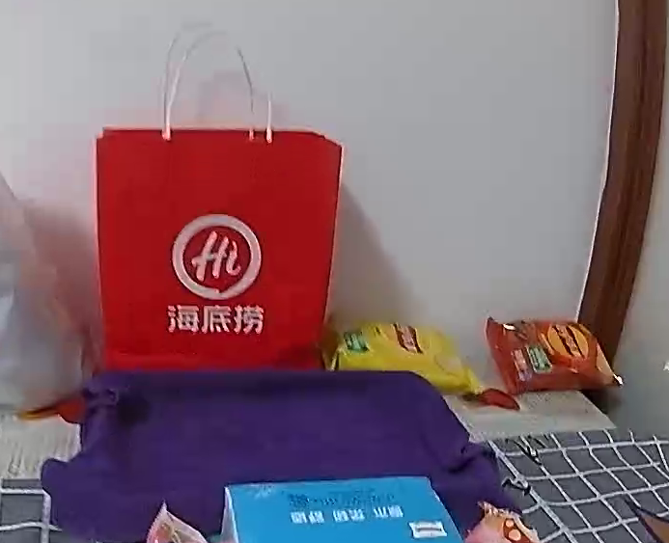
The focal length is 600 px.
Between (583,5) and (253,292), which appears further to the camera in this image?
(583,5)

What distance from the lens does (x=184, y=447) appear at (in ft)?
1.667

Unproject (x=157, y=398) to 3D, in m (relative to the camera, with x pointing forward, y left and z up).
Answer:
(0.567, 0.177, -0.126)

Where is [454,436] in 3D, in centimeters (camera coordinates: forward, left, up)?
(54.0, -11.6, -15.0)

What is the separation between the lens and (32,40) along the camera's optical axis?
21.87 inches

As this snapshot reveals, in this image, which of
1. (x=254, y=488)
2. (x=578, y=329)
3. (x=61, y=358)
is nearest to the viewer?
(x=254, y=488)

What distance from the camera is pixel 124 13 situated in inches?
22.87

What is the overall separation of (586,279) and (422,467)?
1.644 ft

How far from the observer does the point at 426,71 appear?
0.705 meters

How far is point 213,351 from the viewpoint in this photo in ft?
1.948

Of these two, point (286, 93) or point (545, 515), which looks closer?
point (545, 515)

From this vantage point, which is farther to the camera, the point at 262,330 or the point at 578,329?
the point at 578,329

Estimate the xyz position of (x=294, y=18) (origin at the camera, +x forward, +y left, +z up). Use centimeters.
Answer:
(64.1, 3.3, 29.3)

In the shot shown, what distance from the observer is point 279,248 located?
0.578 meters

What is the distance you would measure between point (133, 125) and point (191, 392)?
300 mm

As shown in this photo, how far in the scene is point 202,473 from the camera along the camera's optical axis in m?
0.474

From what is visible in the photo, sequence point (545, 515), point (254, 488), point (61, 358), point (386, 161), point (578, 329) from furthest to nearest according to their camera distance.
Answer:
point (578, 329)
point (386, 161)
point (61, 358)
point (545, 515)
point (254, 488)

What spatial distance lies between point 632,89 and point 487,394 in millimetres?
494

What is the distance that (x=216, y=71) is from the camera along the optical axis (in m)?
0.632

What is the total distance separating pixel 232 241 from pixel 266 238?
0.033 m

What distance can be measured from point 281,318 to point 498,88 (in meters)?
0.426

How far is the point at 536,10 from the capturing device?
72.4 cm

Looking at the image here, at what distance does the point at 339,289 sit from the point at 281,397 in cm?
19.1
